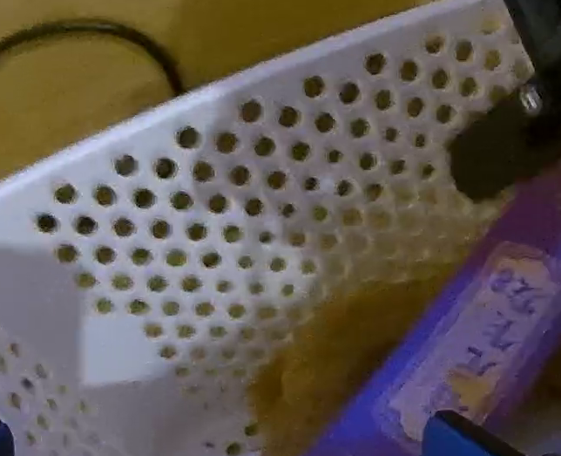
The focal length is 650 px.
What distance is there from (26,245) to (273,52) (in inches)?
5.95

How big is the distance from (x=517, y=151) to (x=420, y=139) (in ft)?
0.390

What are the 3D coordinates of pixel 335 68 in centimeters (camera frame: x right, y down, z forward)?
(1.9, -5.4, 21.5)

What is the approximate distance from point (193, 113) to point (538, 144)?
0.390 feet

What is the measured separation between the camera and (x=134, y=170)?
220 millimetres

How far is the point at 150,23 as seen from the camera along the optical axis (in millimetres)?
284

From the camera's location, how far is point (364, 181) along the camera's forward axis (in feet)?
0.808

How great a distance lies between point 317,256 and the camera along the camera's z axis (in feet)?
0.863

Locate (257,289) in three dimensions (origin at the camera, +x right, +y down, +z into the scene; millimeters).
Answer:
(-9, 25, 265)

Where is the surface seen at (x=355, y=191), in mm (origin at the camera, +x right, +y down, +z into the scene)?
(29, -14, 248)

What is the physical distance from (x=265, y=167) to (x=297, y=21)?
99mm

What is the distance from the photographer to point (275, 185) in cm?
24.1

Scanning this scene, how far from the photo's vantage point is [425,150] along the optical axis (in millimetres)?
245

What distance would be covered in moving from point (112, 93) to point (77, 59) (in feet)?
0.082

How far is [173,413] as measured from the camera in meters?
0.281

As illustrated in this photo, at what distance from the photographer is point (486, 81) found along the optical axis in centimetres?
23.3

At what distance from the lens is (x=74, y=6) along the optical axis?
10.70 inches

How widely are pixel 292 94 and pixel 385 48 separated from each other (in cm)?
3.6
